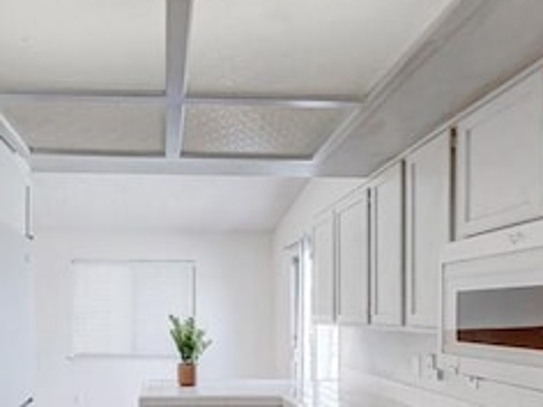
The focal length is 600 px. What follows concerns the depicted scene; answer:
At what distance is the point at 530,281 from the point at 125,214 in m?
4.88

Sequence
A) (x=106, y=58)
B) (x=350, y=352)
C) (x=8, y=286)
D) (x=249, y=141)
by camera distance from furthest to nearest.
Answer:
(x=350, y=352)
(x=249, y=141)
(x=106, y=58)
(x=8, y=286)

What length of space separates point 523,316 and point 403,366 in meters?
1.70

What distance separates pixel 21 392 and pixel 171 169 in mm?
1588

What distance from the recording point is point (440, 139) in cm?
243

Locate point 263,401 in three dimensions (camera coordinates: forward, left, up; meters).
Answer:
(3.28, 0.05, -1.14)

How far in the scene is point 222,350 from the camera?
6.48m

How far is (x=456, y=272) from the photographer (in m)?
1.95

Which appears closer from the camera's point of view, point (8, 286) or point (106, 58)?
point (8, 286)

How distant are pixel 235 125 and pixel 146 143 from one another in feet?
1.48

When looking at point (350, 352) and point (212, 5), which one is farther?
point (350, 352)

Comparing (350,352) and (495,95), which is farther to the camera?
(350,352)

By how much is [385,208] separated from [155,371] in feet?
13.9

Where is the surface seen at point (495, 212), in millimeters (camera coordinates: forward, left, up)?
(1986, -686, -49)

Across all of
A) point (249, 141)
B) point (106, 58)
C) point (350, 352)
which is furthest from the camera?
point (350, 352)

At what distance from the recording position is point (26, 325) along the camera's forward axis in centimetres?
179

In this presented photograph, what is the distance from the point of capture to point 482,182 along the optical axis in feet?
6.88

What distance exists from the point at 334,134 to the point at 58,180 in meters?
3.22

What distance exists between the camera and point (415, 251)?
8.44ft

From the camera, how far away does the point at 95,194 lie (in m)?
5.38

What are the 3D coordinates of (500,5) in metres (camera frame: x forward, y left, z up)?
(1.59, -0.52, 0.44)

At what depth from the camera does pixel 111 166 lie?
2958 mm

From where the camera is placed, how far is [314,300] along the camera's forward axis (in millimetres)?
4310
